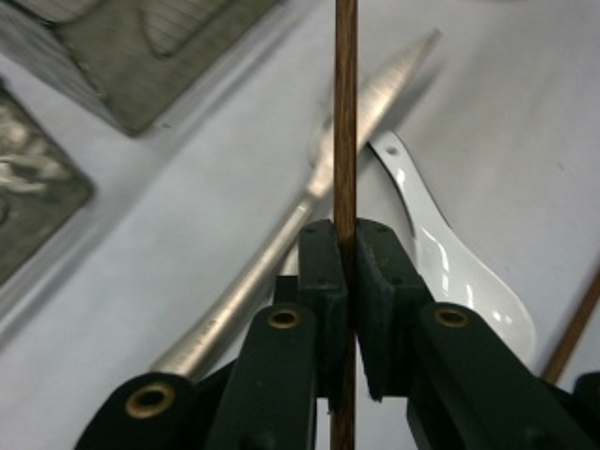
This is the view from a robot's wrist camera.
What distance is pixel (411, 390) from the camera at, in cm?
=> 7.3 centimetres
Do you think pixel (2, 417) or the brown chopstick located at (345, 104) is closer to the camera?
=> The brown chopstick located at (345, 104)
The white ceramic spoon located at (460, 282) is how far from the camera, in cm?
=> 18.0 centimetres
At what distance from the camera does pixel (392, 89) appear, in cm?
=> 21.5 centimetres
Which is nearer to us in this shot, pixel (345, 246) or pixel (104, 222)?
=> Pixel (345, 246)
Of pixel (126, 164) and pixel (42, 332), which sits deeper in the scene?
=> Pixel (126, 164)
